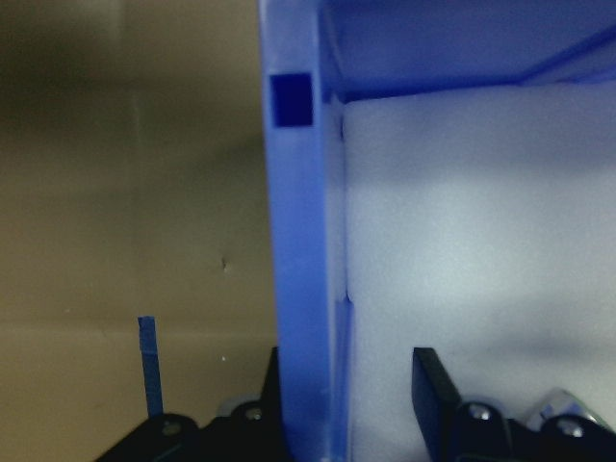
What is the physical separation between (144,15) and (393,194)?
145 mm

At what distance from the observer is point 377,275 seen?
8.19 inches

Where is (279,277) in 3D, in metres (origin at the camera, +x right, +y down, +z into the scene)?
(-0.007, 0.010, 0.094)

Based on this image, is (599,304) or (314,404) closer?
(314,404)

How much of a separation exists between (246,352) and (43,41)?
0.186m

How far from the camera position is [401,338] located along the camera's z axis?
21.0 cm

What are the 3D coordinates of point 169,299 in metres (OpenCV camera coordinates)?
(-0.074, 0.036, 0.233)

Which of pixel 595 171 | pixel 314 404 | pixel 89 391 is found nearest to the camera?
pixel 314 404

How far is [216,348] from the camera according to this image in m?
0.236

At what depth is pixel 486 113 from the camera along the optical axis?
0.195 meters

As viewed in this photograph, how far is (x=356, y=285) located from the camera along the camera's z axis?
20.9 cm

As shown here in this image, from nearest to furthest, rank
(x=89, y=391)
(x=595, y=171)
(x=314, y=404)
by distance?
(x=314, y=404) < (x=595, y=171) < (x=89, y=391)

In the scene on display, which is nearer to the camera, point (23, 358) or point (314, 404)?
point (314, 404)

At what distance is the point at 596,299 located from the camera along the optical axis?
0.201 metres

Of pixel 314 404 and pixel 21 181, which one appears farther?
pixel 21 181

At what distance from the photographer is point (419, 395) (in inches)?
5.73

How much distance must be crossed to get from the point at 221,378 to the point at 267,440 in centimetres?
14.6

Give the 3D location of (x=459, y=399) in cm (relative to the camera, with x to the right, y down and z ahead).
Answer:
(3.9, 4.4, 11.7)

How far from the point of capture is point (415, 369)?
5.90 inches

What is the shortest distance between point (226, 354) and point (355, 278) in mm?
83

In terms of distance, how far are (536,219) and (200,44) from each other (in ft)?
0.577

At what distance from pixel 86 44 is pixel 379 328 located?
0.198m

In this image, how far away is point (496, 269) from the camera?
203 mm
